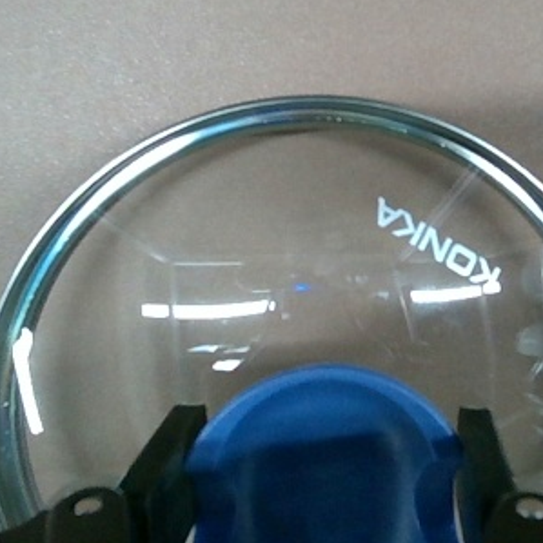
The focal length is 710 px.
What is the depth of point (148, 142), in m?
0.190
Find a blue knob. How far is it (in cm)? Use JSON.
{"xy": [315, 498], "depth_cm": 14.1}
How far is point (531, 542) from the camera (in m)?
0.106
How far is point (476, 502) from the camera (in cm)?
12.7
